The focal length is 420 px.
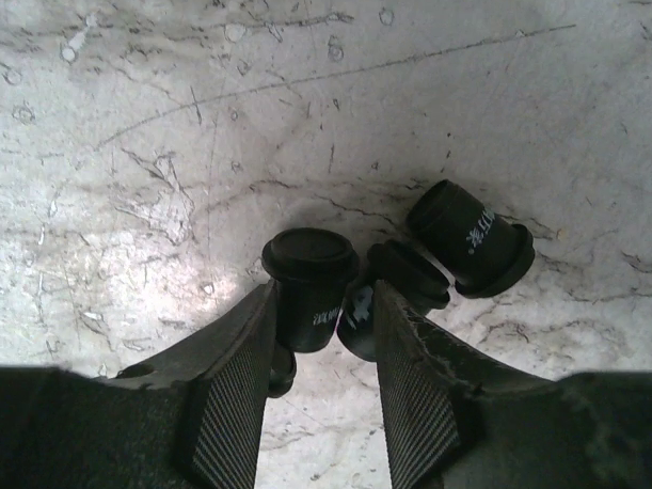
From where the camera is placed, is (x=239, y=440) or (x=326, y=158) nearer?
(x=239, y=440)

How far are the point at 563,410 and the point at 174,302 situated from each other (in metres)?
0.167

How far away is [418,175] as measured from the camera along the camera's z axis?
0.568 ft

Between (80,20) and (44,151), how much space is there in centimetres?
4.7

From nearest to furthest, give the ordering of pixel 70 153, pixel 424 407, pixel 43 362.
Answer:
pixel 424 407
pixel 70 153
pixel 43 362

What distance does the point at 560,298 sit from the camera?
20.5 cm

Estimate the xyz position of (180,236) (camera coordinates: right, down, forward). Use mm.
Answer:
(-58, -3, 169)

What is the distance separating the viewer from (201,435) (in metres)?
0.064

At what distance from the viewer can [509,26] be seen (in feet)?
0.522

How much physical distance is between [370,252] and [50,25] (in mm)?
138

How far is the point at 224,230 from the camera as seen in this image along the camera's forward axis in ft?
0.558

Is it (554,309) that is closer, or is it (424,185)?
(424,185)

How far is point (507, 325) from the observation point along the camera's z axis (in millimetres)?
207

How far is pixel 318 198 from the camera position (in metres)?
0.171

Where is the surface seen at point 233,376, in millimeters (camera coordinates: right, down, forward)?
(-19, 26, 84)

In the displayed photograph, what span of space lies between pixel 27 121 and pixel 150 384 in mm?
132

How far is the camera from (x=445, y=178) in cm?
17.5

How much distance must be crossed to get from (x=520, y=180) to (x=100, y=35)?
0.562ft

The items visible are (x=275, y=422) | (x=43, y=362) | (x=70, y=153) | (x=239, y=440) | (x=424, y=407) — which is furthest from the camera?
(x=275, y=422)

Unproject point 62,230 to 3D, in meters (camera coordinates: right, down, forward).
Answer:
(-0.102, -0.006, 0.162)

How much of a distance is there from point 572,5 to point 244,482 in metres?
0.196

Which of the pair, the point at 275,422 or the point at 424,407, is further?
the point at 275,422

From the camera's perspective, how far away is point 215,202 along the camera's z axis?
0.166 metres
